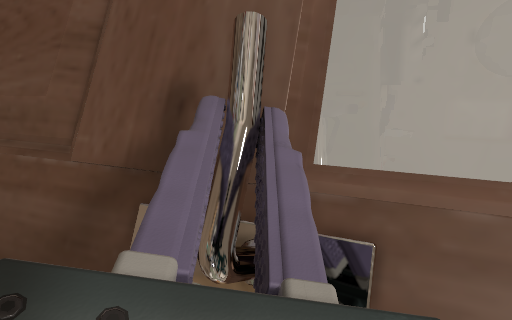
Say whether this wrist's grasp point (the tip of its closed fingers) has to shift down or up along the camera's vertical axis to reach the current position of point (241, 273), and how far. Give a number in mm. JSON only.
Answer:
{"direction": "down", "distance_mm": 70}

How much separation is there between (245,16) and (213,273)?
11.6 cm

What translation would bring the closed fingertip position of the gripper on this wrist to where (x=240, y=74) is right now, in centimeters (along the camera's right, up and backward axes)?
(0.0, 1.8, 1.2)

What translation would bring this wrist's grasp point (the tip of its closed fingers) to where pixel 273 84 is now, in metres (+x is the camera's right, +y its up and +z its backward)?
(0.018, 0.027, -0.054)

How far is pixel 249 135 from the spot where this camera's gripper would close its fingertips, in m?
0.022

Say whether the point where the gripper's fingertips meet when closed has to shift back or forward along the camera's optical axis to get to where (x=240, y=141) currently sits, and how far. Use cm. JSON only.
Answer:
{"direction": "back", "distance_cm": 2.1}

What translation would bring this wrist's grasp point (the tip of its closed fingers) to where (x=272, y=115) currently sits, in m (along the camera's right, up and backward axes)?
(0.014, 0.000, 0.013)

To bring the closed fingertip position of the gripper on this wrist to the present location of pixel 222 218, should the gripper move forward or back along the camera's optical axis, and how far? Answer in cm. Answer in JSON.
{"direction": "back", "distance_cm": 2.5}

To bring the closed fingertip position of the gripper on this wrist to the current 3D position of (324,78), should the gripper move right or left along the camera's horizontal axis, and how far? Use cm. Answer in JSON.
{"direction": "right", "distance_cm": 5.0}

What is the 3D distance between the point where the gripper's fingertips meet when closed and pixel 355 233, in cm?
8.3

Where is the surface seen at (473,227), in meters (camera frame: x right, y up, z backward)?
(0.101, -0.031, -0.163)

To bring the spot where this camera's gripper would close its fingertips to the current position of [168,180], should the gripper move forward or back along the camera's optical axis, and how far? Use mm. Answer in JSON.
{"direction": "back", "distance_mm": 65}

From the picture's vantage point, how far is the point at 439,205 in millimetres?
172

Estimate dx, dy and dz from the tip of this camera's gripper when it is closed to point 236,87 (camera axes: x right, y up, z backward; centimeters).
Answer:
(-0.2, 1.2, 1.3)

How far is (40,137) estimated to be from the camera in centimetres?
31.1

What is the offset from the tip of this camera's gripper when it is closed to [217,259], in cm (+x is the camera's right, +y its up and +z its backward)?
(-0.9, -6.0, 2.6)

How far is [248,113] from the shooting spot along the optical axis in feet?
0.489

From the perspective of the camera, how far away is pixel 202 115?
0.142 metres
